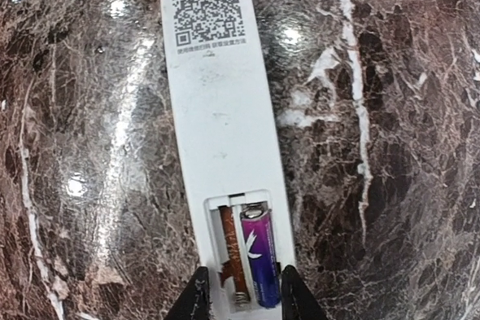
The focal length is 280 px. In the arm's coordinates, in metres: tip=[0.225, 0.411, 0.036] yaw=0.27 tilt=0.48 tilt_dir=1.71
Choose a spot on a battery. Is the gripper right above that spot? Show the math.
Battery: pixel (256, 225)
Spot straight below the gripper: (244, 273)
Offset right in the image ≈ 0.005 m
Offset up in the image ≈ 0.021 m
Image right, in the arm's axes = (cos(yaw), sin(yaw)) = (cos(0.27), sin(0.27)) = (0.964, 0.267)
Image up, in the arm's axes = (-sin(yaw), cos(yaw)) = (-0.267, 0.964)
Move = offset right * image right + offset up * image up = 0.005 * (0.964, 0.267) + 0.021 * (-0.267, 0.964) = (-0.001, 0.022) m
Goal = tip + move = (0.225, 0.411) + (-0.001, 0.022) = (0.224, 0.433) m
Length of the move = sqrt((-0.001)^2 + 0.022^2) = 0.022 m
Lined up (within 0.02 m)? 0.022 >= 0.02, so no
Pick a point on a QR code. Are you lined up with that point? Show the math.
QR code: pixel (207, 10)
Spot straight below the gripper: (244, 273)
Offset right in the image ≈ -0.014 m
Offset up in the image ≈ 0.099 m
Image right, in the arm's axes = (cos(yaw), sin(yaw)) = (cos(0.27), sin(0.27)) = (0.964, 0.267)
Image up, in the arm's axes = (-sin(yaw), cos(yaw)) = (-0.267, 0.964)
Move = offset right * image right + offset up * image up = -0.014 * (0.964, 0.267) + 0.099 * (-0.267, 0.964) = (-0.040, 0.092) m
Goal = tip + move = (0.225, 0.411) + (-0.040, 0.092) = (0.185, 0.503) m
Length of the move = sqrt((-0.040)^2 + 0.092^2) = 0.100 m
Lined up (within 0.02 m)? 0.100 >= 0.02, so no
